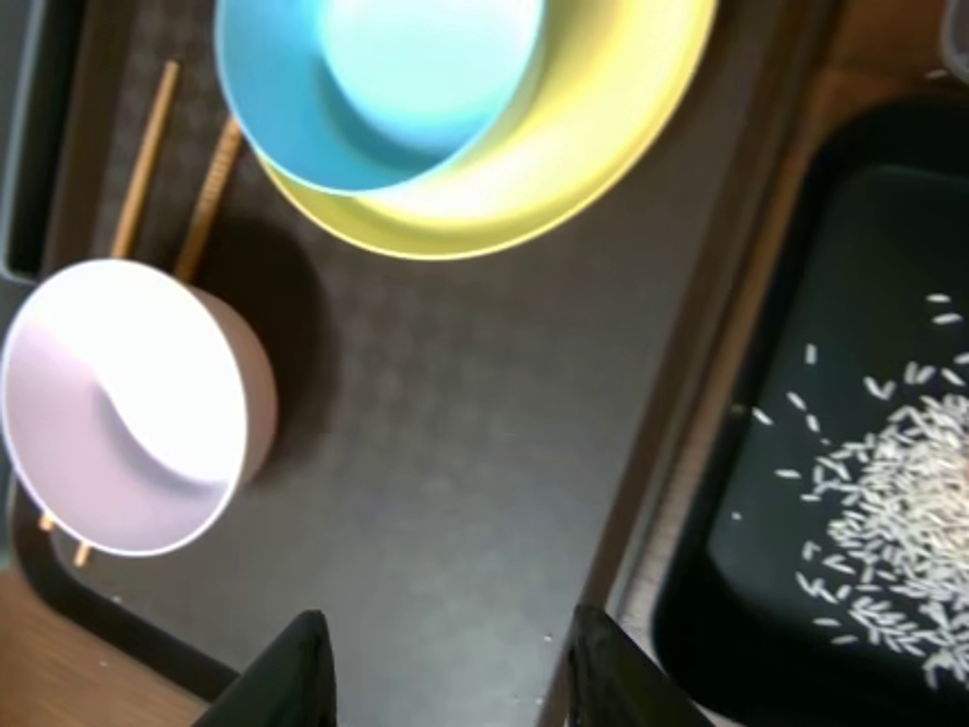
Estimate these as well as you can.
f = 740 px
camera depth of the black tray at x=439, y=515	29.7 cm
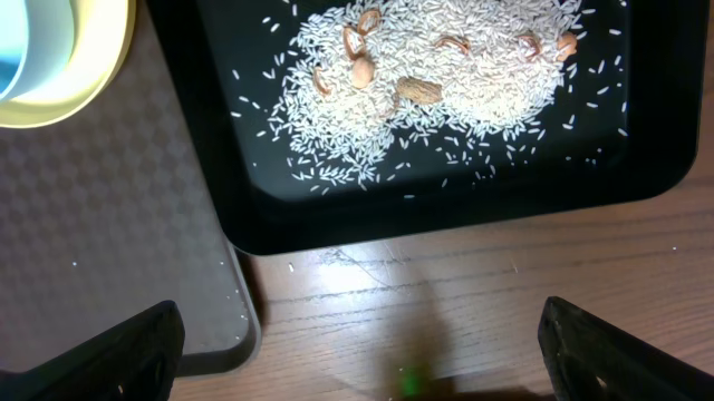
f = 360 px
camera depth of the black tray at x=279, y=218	26.3 cm
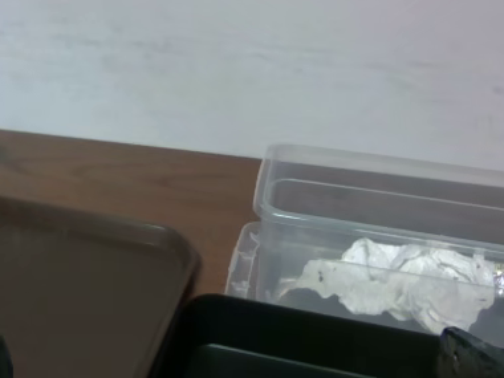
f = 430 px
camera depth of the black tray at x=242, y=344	31.1 cm
